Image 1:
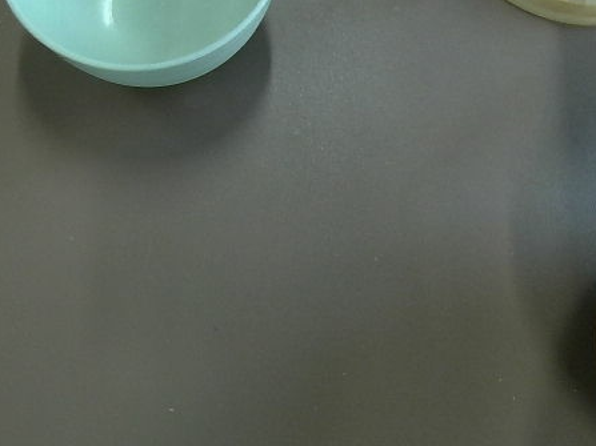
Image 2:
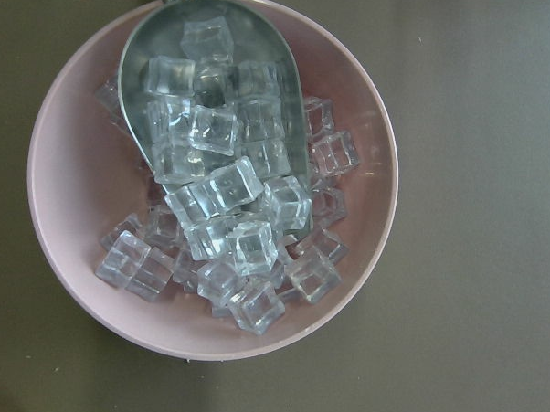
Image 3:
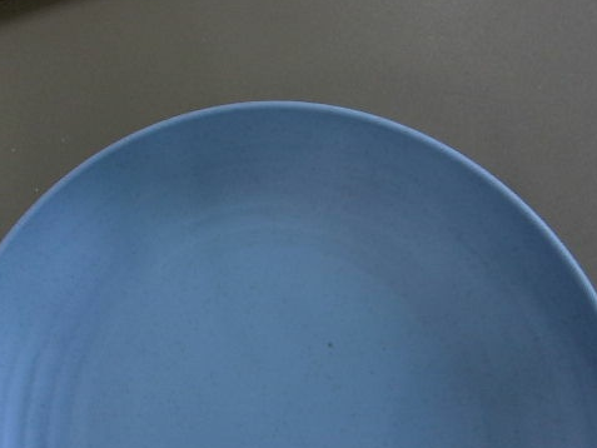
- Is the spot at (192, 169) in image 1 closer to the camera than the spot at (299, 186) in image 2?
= no
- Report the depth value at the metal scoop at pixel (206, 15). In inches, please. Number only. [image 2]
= 8.9
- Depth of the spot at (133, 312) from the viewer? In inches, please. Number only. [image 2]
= 9.7
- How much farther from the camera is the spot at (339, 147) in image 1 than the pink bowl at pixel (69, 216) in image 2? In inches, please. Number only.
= 3.1
